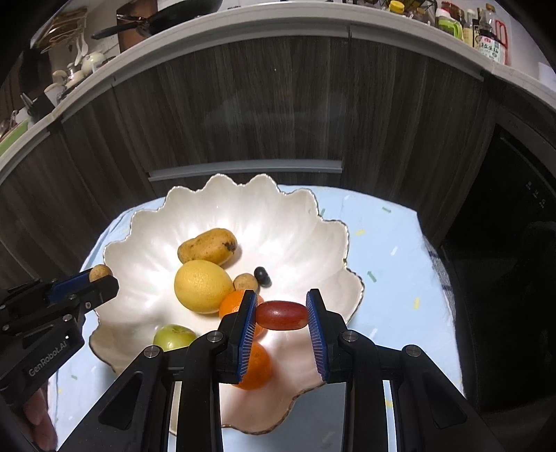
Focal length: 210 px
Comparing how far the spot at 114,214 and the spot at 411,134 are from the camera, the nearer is the spot at 411,134.
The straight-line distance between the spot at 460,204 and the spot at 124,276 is 0.791 m.
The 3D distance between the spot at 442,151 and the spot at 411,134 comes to 0.109 m.
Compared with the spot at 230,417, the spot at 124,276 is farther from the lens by 0.094 m.
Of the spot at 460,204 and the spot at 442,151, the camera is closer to the spot at 442,151.
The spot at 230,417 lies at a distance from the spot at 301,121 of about 0.508 m.
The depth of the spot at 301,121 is 0.425 m.
